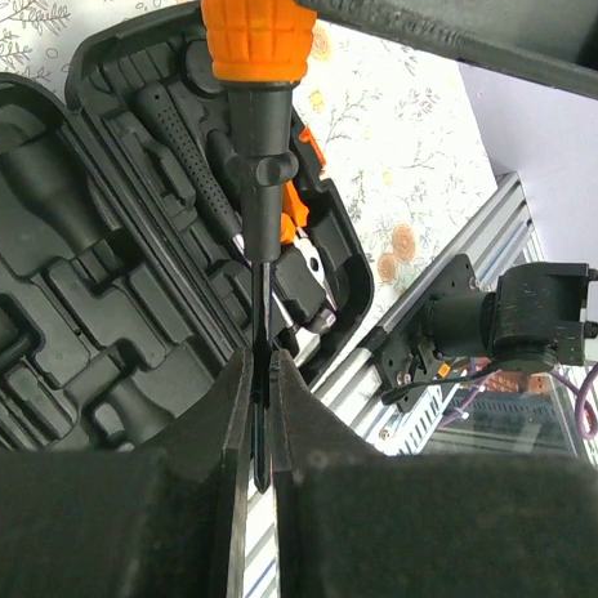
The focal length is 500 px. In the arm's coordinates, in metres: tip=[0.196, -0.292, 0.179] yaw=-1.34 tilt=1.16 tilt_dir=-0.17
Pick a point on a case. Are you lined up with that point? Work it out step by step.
Case: at (53, 285)
Going straight down, the gripper lands at: (77, 359)
Offset right in the picture ≈ -0.013 m
Offset up in the picture ≈ 0.037 m
Picture right, in the arm's axes = (cos(yaw), sin(yaw)) = (cos(-1.34), sin(-1.34)) = (0.229, -0.973)
Picture up, in the arm's axes = (-sin(yaw), cos(yaw)) = (0.973, 0.229)
Move = offset right · picture right + offset up · picture up = -0.013 · (0.229, -0.973) + 0.037 · (0.973, 0.229) = (0.033, 0.021) m
Target = tip + move = (0.196, -0.292) + (0.033, 0.021) = (0.229, -0.271) m
Distance to move = √(0.033² + 0.021²) = 0.039 m
Lined up (within 0.02 m)? 0.039 ≥ 0.02, so no
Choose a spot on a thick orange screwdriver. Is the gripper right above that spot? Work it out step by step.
Thick orange screwdriver: at (259, 31)
Going straight down, the gripper lands at: (77, 359)
Offset right in the picture ≈ -0.043 m, ignoring height (the point only appears right of the landing spot because of the viewpoint)
Offset up in the picture ≈ 0.059 m
Picture right, in the arm's axes = (cos(yaw), sin(yaw)) = (cos(-1.34), sin(-1.34)) = (0.229, -0.973)
Picture up, in the arm's axes = (-sin(yaw), cos(yaw)) = (0.973, 0.229)
Move = offset right · picture right + offset up · picture up = -0.043 · (0.229, -0.973) + 0.059 · (0.973, 0.229) = (0.048, 0.055) m
Target = tip + move = (0.196, -0.292) + (0.048, 0.055) = (0.244, -0.237) m
Distance to move = √(0.048² + 0.055²) = 0.073 m
Lined up (within 0.02 m)? 0.073 ≥ 0.02, so no
